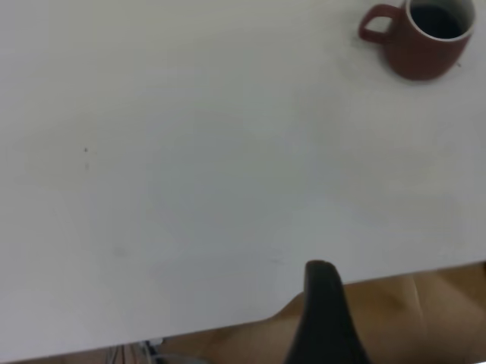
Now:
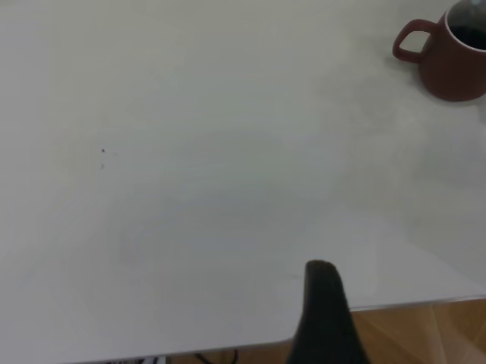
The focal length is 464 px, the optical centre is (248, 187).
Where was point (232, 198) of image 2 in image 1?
[211, 190]
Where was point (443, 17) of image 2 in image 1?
[404, 4]
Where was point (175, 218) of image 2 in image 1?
[160, 212]
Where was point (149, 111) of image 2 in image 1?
[123, 105]
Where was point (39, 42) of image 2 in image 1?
[4, 33]
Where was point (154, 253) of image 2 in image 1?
[143, 247]
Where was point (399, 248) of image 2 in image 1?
[364, 228]
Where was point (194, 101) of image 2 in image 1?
[167, 92]
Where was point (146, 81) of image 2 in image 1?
[118, 72]
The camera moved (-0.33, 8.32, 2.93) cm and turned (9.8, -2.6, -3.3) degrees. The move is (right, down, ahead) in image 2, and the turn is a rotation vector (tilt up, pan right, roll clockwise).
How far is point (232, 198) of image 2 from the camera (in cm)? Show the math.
Same point in image 1: (211, 190)
Lens distortion: small
With the camera's turn undone = (211, 190) rotated by (-9.8, 2.6, 3.3) degrees = (229, 269)
Disparity in y = 269 - 198 = 71 px
Pixels from centre = 269 - 187 = 82 px
Depth = (focal length * move down - pixels from centre * move ahead) / disparity = (464 * 8.32 - 82 * 2.93) / 71 = (3860.48 - 240.26) / 71 = 3620.22 / 71 = 51.0 cm
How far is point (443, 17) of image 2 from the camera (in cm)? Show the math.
Same point in image 1: (404, 4)
Lens distortion: small
With the camera's turn undone = (404, 4) rotated by (-9.8, 2.6, 3.3) degrees = (427, 98)
Disparity in y = 98 - 17 = 81 px
Pixels from centre = 98 - 187 = -89 px
Depth = (focal length * move down - pixels from centre * move ahead) / disparity = (464 * 8.32 - (-89) * 2.93) / 81 = (3860.48 - (-260.77)) / 81 = 4121.25 / 81 = 50.9 cm
